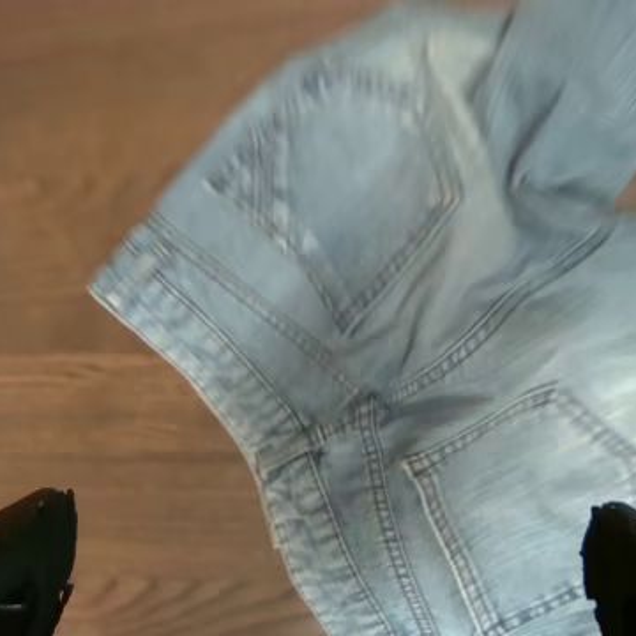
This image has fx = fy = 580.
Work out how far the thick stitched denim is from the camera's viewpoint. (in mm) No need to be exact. 335 millimetres
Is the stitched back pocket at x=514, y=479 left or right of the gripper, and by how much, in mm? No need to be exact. Right: 108 millimetres
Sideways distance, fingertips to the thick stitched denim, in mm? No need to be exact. Right: 87 millimetres
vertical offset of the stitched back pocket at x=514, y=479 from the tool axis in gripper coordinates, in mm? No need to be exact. Down: 165 millimetres
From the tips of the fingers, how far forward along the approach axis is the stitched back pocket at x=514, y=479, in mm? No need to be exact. 195 millimetres
